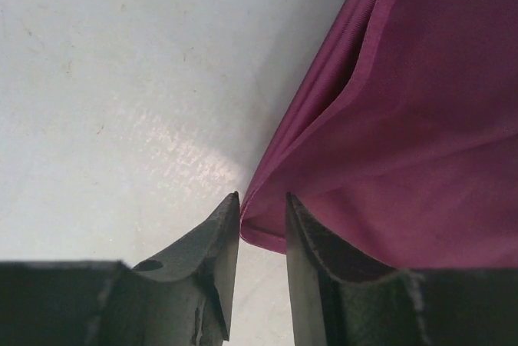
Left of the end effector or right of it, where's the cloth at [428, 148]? Right.
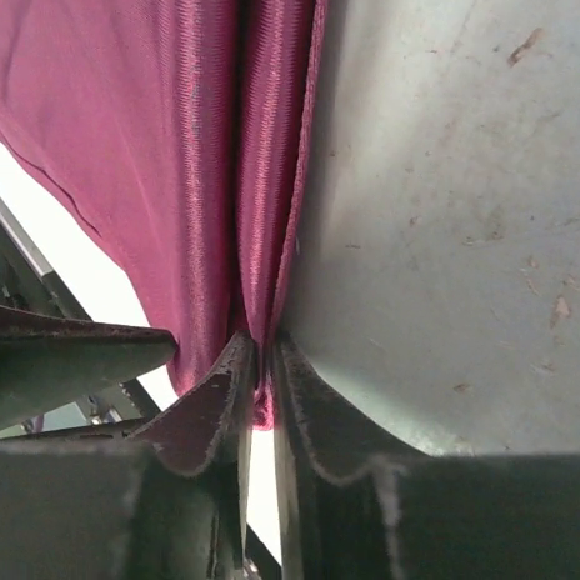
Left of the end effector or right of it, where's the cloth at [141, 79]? Left.
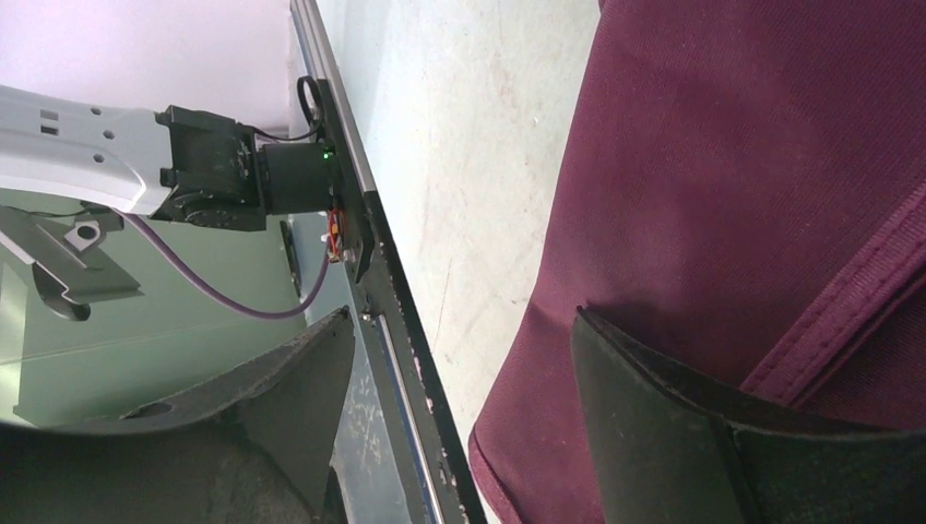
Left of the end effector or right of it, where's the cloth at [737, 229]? Right.
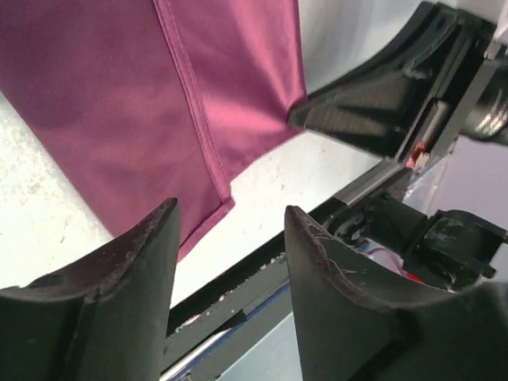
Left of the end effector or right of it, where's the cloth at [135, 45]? Left.
